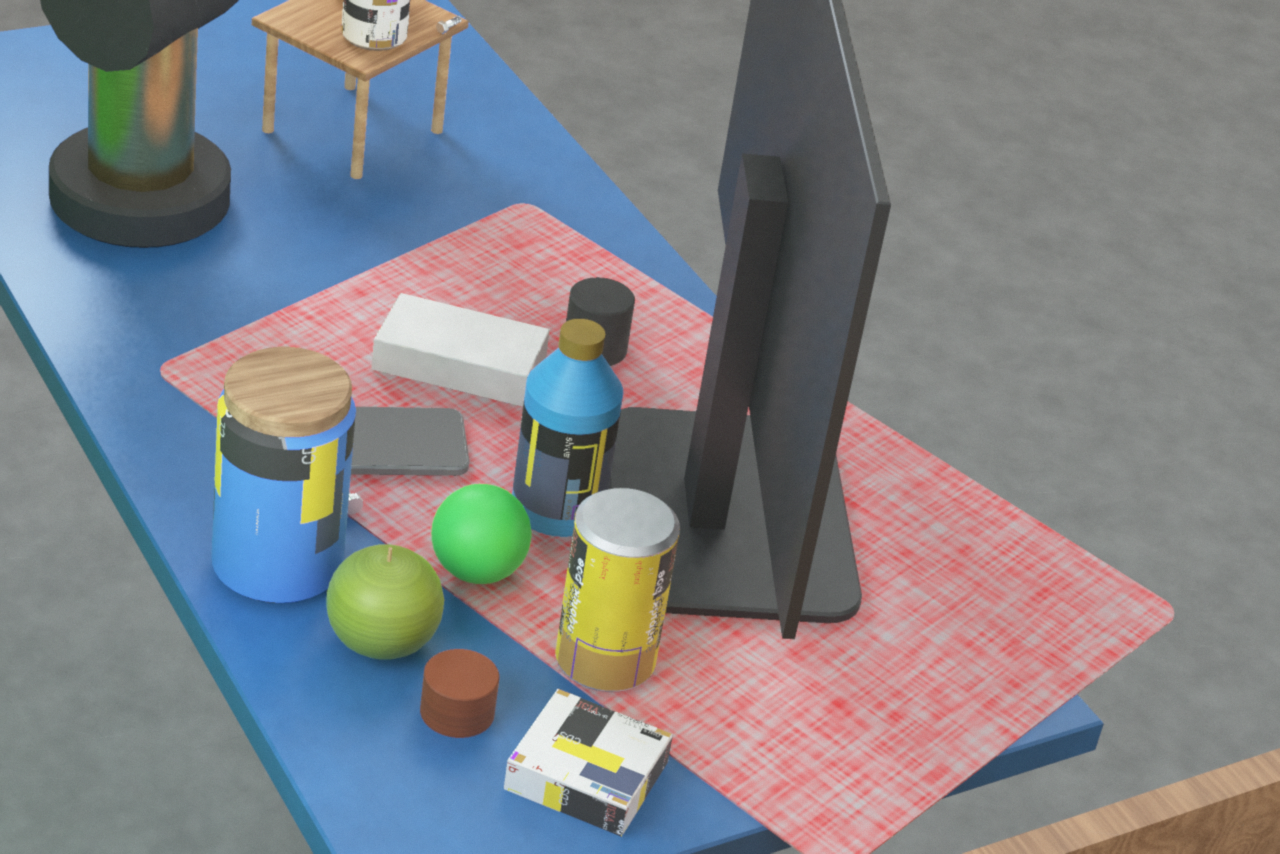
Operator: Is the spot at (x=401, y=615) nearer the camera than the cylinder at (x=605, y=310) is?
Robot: yes
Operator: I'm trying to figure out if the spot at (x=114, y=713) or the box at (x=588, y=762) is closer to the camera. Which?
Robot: box at (x=588, y=762)
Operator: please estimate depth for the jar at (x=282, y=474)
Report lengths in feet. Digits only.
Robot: 5.4
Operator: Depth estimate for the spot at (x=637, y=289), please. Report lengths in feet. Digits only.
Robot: 6.8
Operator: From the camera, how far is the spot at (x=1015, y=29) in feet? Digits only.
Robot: 13.6
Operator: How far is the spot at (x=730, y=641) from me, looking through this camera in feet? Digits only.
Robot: 5.7
